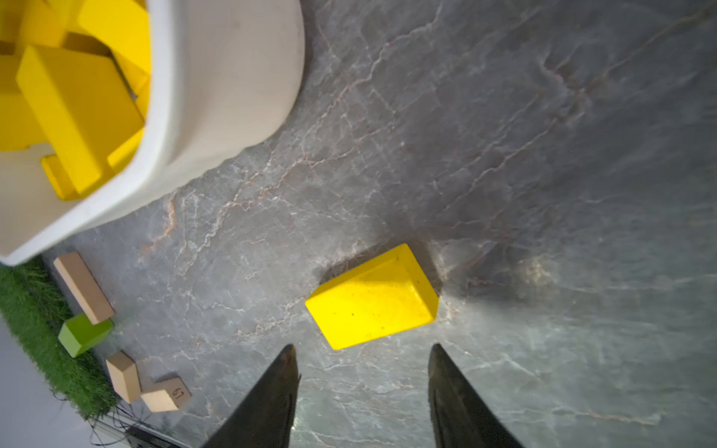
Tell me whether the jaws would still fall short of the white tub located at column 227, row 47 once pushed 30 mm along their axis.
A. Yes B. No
B.
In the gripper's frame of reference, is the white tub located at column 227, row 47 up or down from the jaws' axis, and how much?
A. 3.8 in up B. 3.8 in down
A.
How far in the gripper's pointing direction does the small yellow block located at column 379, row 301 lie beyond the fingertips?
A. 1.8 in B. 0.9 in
B.
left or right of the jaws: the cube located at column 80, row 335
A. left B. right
A.
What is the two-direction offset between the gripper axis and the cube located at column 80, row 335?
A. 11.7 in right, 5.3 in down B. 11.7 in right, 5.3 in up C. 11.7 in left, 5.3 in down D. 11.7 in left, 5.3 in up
C.
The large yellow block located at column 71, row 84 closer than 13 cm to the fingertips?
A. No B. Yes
A.
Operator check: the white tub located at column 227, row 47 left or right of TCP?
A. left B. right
A.
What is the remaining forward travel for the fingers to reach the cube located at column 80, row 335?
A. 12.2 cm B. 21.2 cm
A.
